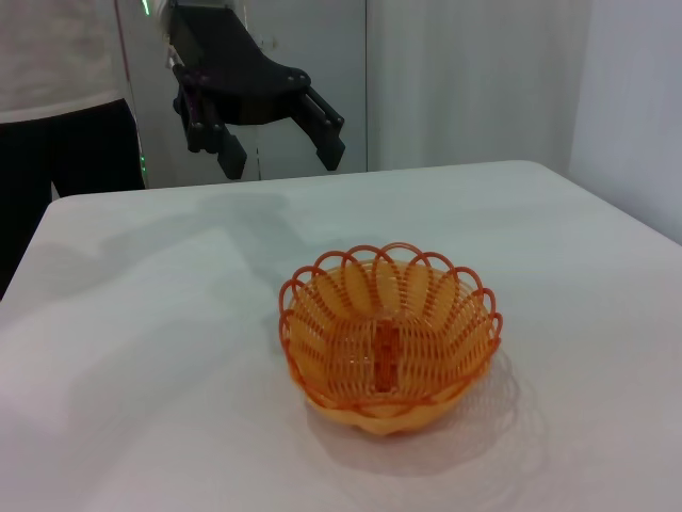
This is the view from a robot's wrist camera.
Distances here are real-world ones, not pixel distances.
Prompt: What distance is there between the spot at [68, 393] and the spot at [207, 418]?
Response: My estimate is 3.7 in.

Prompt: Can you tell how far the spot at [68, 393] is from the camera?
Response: It's roughly 16.3 in from the lens.

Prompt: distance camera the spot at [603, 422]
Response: I'd say 15.5 in.

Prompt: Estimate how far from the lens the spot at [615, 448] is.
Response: Looks like 14.8 in.

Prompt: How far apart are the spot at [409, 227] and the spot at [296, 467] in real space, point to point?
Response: They're about 13.7 in apart.

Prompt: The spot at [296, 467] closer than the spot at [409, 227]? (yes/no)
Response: yes

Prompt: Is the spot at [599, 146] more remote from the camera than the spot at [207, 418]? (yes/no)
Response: yes

